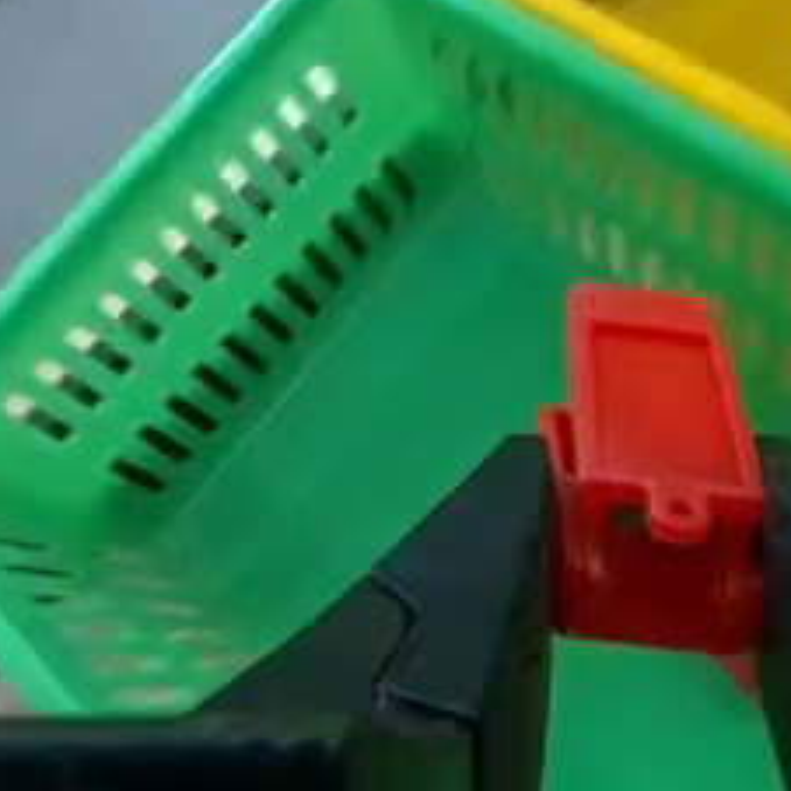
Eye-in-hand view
So to get the small red stapler to the green basket seen at (x=225, y=341), are we moving it closer to the camera or farther from the camera?
[a] closer
[b] farther
b
Fingers open to 4 centimeters. Is the small red stapler narrow enough for them?
[a] Yes
[b] No
a
What horizontal direction, left or right, takes the small red stapler to the green basket seen at (x=225, y=341) in this picture?
[a] right
[b] left
b
